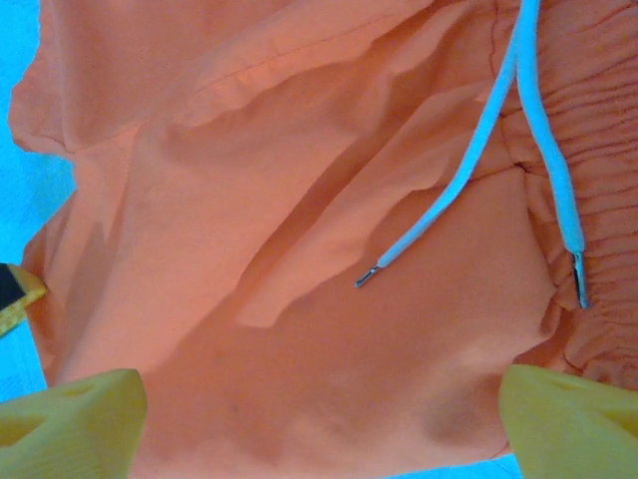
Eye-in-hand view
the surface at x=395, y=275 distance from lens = 16.1 cm
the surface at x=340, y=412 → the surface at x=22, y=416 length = 12.0 cm
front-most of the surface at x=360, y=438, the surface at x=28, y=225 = The surface at x=360, y=438
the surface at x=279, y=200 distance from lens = 18.8 cm
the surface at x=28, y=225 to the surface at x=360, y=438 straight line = 45.8 cm
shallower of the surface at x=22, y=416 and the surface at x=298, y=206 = The surface at x=22, y=416
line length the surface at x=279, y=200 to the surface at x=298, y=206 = 1.0 cm
